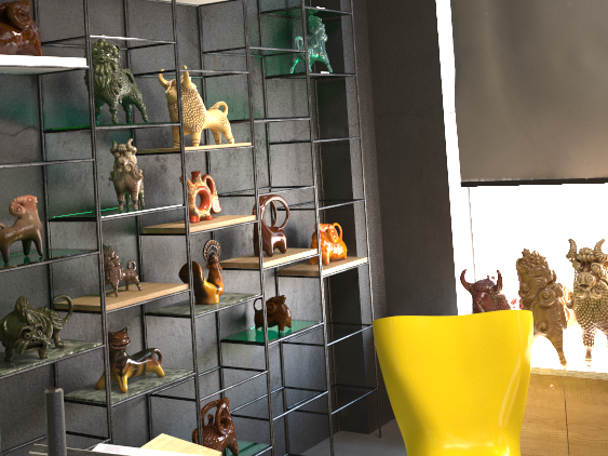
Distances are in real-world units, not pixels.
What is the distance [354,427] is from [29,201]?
8.73 ft

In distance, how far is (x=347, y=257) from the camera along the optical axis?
206 inches

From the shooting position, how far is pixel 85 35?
343 cm

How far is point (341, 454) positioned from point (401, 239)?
1.20 metres

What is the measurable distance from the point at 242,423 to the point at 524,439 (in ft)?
4.31

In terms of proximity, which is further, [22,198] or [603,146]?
[603,146]

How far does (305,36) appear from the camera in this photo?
4.67 metres

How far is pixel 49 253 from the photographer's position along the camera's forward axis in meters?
3.47

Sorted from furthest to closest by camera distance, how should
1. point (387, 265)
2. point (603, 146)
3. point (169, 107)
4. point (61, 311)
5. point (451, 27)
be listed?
point (387, 265)
point (451, 27)
point (603, 146)
point (169, 107)
point (61, 311)

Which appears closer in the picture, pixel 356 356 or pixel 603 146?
pixel 603 146

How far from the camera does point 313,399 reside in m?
4.73

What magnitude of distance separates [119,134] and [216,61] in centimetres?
76

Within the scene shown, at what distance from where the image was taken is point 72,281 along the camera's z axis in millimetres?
3766

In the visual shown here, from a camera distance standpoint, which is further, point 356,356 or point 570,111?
point 356,356

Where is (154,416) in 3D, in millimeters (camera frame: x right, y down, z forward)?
(-630, 787, 4181)

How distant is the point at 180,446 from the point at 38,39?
59.4 inches

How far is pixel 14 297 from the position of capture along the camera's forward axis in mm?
3528

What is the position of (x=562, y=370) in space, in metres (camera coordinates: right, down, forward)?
(1.15, 0.62, 4.37)

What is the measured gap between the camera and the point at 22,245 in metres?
3.55

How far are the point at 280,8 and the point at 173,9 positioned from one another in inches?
48.8

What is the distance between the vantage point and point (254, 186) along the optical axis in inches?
170

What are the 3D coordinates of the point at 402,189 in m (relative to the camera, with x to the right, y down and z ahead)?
(0.55, -0.22, 5.41)

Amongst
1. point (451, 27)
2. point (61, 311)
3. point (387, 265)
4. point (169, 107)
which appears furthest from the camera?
point (387, 265)
